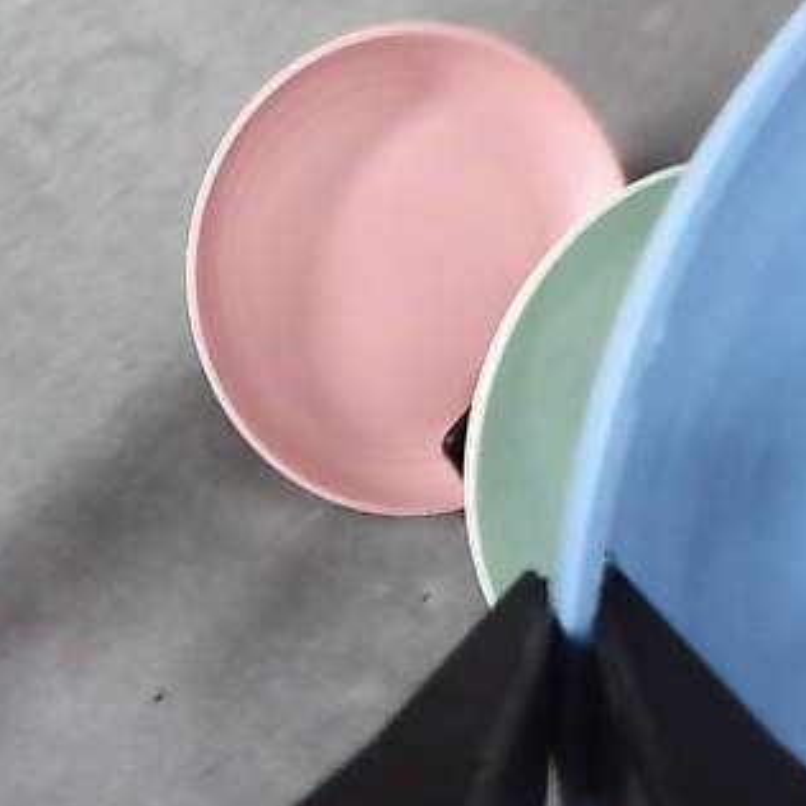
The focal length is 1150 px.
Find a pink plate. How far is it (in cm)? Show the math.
Location: (396, 182)
Opposite edges: (270, 463), (485, 37)
Apparent size = √((485 − 270)² + (463 − 37)²) = 477 px
Actual size ≈ 19.4 cm
Distance = focal length × actual size / apparent size = 1150 × 19.4 / 477 = 46.8 cm
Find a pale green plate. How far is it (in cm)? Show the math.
Location: (542, 360)
Opposite edges: (479, 584), (602, 208)
Apparent size = √((602 − 479)² + (584 − 208)²) = 396 px
Actual size ≈ 12.5 cm
Distance = focal length × actual size / apparent size = 1150 × 12.5 / 396 = 36.3 cm
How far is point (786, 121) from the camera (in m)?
0.141
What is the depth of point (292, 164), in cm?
47.1
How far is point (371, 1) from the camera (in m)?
0.712
